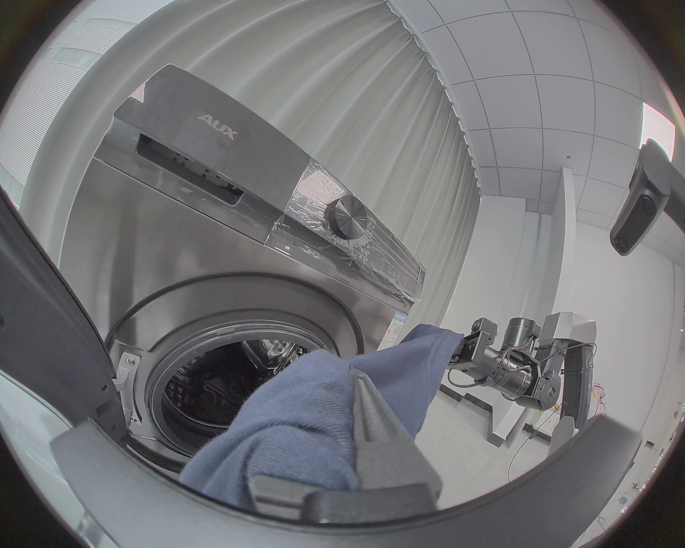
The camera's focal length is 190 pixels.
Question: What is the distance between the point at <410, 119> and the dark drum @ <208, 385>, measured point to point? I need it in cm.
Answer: Best guess: 166.7 centimetres.

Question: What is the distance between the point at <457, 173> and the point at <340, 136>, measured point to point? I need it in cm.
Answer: Best guess: 157.8 centimetres.

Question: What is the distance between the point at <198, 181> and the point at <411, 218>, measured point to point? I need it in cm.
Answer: Best guess: 129.7 centimetres.

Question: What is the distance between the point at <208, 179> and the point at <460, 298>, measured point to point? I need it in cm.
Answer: Best guess: 276.7 centimetres.

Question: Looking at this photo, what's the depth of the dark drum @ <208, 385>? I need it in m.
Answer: 0.319 metres or so.

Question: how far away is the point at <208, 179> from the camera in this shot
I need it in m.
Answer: About 0.139 metres from the camera.

